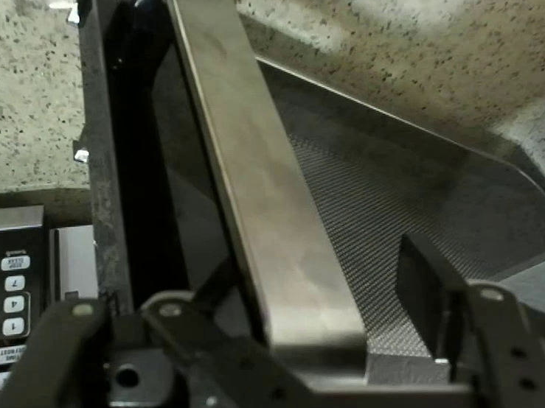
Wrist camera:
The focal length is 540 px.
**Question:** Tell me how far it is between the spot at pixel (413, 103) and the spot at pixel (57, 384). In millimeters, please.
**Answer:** Roughly 381 mm.

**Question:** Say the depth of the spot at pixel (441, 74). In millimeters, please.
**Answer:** Roughly 410 mm.

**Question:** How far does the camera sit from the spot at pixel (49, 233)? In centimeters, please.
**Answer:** Roughly 36.2 cm.

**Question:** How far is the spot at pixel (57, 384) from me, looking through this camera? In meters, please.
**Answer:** Roughly 0.091 m.

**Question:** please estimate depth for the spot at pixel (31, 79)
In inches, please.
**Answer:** Roughly 12.5 in.

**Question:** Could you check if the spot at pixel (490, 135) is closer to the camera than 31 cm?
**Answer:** No.

